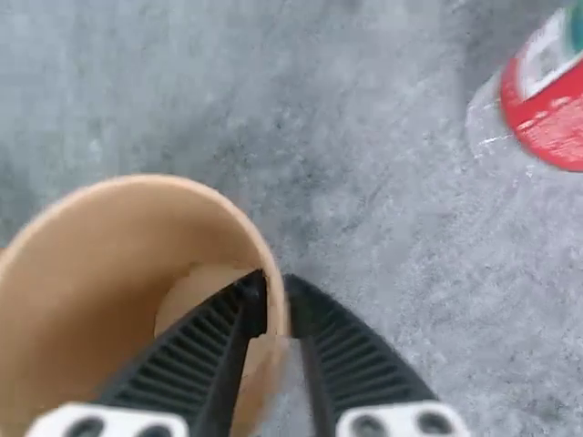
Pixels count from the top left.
What depth does the camera see point column 69, row 67 at, in cm? No need to be exact. Return JSON.
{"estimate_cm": 19}

How far does the camera sit from point column 255, row 197, in cm? No need to be exact. Return JSON.
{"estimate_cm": 19}

Find the distance between point column 260, row 299 and the camera. (Unit: cm) No need to be exact. Return JSON.
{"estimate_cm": 12}

is point column 128, row 62 closer than 8 cm to the camera
Return JSON.
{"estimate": false}

Estimate the camera's range to point column 21, row 116. (Unit: cm) No need to be exact. Return JSON.
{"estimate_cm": 19}

Depth of point column 182, row 169 from the viewer, in cm? No need to be exact. Return JSON.
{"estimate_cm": 19}

